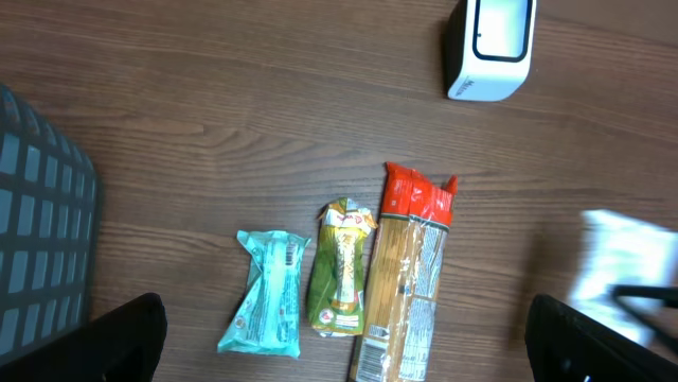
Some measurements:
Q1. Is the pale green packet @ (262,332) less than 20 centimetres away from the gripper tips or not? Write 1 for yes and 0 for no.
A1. 0

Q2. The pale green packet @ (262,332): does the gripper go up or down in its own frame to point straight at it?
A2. down

